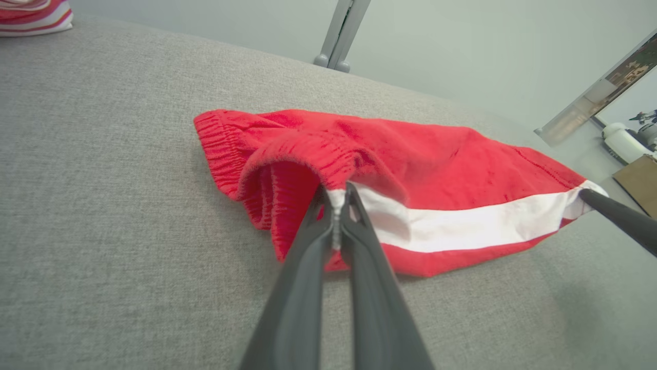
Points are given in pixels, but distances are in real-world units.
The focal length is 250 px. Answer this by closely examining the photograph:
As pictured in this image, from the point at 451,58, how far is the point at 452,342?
809mm

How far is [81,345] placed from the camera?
0.098 m

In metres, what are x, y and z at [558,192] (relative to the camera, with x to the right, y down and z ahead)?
(0.210, 0.017, 0.222)

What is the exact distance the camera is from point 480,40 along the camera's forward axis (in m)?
0.725

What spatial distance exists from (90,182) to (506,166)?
324 millimetres

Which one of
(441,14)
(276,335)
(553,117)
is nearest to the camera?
(276,335)

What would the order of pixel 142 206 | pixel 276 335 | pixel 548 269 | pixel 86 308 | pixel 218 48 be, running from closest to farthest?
1. pixel 276 335
2. pixel 86 308
3. pixel 142 206
4. pixel 548 269
5. pixel 218 48

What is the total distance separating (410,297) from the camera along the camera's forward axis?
16.9 cm

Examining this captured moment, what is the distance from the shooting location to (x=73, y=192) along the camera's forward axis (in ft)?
0.431

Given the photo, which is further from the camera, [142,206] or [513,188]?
[513,188]

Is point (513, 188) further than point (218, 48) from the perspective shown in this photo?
No

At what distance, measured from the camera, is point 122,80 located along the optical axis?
0.195m

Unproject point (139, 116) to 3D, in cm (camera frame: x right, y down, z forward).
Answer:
(-13.8, -4.2, 17.7)

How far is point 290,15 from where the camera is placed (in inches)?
23.31

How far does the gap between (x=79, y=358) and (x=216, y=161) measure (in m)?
0.108

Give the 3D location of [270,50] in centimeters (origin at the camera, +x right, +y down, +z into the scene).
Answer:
(-15.3, -32.1, 64.2)

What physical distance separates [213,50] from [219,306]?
0.893ft

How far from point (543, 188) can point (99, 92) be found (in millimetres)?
381

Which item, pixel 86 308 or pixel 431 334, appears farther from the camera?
pixel 431 334

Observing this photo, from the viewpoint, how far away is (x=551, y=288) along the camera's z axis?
0.229 meters

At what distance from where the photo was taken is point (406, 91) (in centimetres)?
41.9

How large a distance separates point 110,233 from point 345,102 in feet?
0.810

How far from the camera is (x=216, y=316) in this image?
12.3 cm
